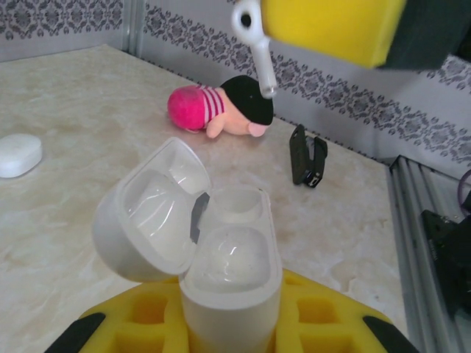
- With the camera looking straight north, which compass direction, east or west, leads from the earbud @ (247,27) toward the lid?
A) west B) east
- A
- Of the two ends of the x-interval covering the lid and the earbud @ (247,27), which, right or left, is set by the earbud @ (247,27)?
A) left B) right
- B
